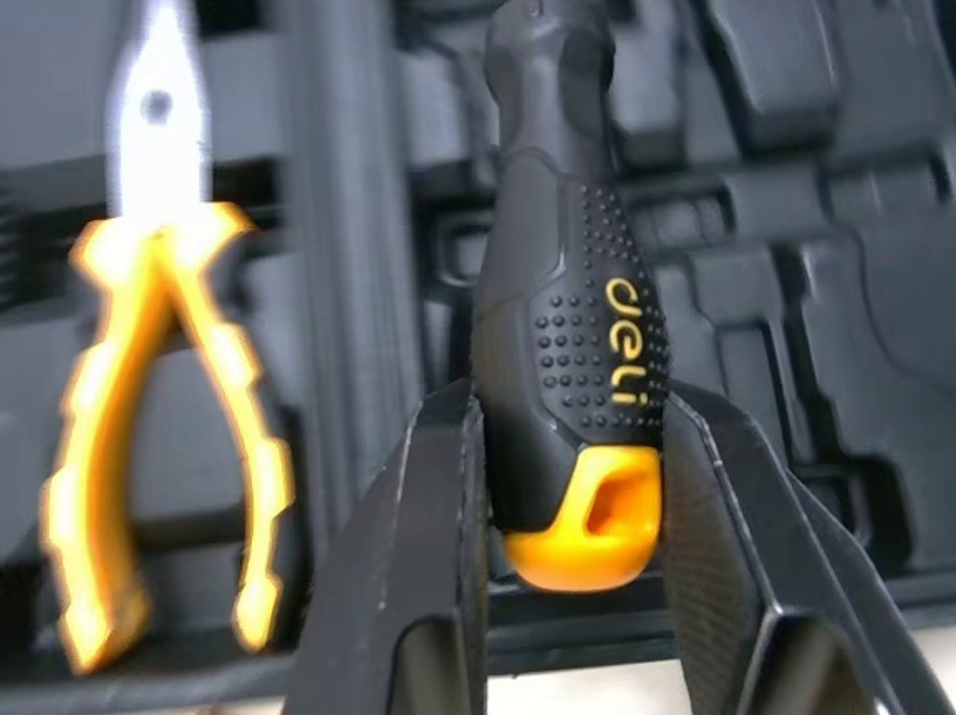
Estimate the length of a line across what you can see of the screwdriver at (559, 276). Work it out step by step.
Real size ~ 2.5 cm
Opposite edges: (481, 276), (650, 276)
Size in the image = 650 - 481 = 169 px
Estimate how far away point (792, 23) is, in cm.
14.4
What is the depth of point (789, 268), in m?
0.141
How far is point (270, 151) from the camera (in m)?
0.145
